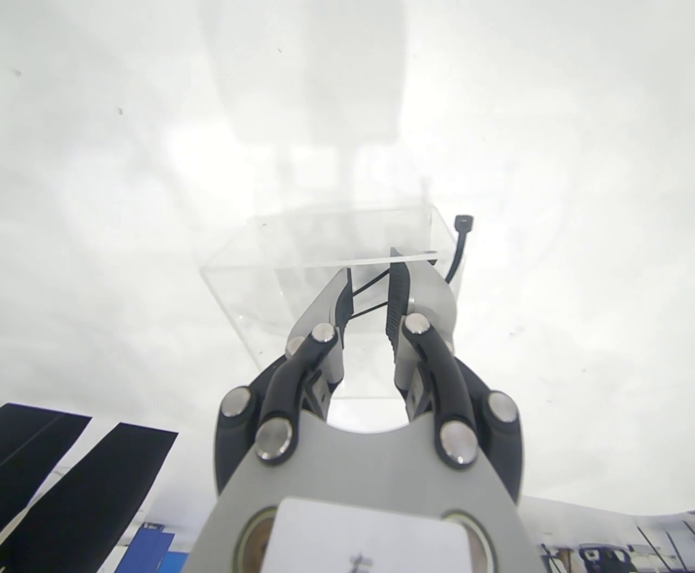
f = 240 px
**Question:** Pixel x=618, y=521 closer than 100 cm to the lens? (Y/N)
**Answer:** N.

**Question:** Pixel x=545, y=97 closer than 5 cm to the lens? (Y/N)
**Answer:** N.

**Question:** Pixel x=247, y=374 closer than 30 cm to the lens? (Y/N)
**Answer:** Y.

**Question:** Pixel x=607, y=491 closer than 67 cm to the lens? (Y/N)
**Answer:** Y.

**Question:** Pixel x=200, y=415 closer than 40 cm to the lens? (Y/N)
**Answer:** Y.

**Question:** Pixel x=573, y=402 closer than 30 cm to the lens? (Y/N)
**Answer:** Y.

